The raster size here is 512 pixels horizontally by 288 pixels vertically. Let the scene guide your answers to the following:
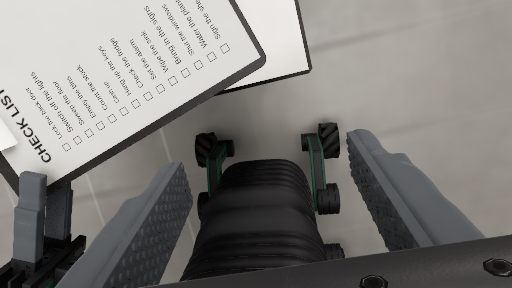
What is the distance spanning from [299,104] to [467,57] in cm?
55.4

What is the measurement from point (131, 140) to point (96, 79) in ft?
0.233

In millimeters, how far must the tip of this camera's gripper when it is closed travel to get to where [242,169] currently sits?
730

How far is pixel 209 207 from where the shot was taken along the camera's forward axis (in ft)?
2.528

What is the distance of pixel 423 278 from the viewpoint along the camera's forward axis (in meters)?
0.063

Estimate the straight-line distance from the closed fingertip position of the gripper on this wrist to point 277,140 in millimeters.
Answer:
1123

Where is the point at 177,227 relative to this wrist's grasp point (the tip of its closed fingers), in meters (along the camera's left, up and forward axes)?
(0.040, -0.024, -0.022)

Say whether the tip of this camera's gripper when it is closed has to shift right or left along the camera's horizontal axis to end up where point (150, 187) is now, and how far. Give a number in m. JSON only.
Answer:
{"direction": "left", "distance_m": 0.050}

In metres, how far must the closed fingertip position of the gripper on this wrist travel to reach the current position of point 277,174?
0.650

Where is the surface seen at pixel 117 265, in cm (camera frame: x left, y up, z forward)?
(4.0, -3.5, 10.9)

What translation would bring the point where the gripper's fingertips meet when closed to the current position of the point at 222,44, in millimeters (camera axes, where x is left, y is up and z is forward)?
(38, 109, 179)

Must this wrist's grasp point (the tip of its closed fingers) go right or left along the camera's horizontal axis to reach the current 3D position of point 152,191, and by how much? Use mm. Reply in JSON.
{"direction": "left", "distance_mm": 48}

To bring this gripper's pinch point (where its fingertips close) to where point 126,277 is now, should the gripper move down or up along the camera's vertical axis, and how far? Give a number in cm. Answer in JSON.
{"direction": "down", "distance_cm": 2.8}

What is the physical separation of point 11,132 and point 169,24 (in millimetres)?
211

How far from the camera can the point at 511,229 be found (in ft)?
4.299

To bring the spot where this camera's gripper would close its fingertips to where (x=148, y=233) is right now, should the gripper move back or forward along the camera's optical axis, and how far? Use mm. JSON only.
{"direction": "back", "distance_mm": 53}

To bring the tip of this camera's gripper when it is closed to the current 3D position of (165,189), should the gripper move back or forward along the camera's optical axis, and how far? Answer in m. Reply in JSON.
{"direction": "back", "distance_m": 0.028}

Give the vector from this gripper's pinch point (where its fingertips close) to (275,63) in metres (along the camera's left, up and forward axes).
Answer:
(-0.014, 0.092, 0.183)

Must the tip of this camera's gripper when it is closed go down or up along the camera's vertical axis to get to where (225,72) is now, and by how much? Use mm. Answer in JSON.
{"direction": "up", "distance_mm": 83}

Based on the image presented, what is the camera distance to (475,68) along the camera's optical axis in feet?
3.939
